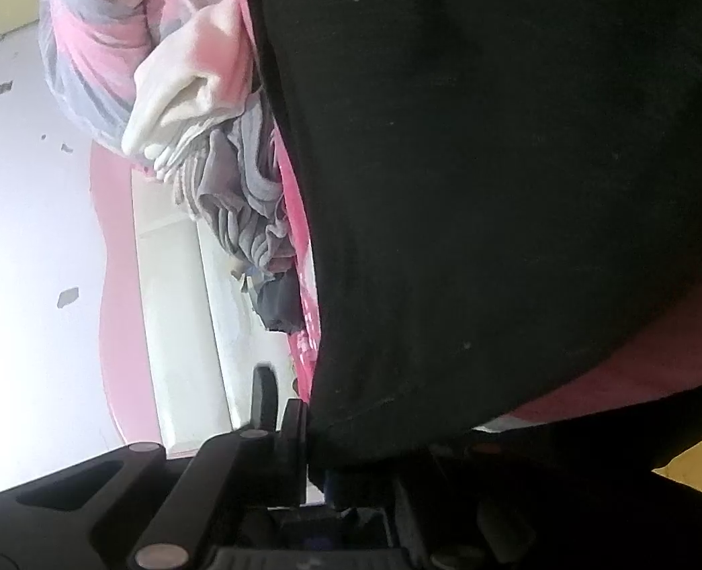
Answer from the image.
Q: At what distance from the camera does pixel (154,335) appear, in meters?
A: 1.306 m
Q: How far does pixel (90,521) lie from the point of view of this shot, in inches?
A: 2.2 in
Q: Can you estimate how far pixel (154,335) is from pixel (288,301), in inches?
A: 27.0 in
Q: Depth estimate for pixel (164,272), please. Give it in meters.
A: 1.366 m
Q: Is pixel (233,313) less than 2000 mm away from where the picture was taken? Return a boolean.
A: true
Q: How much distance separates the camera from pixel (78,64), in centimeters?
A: 82.0 cm
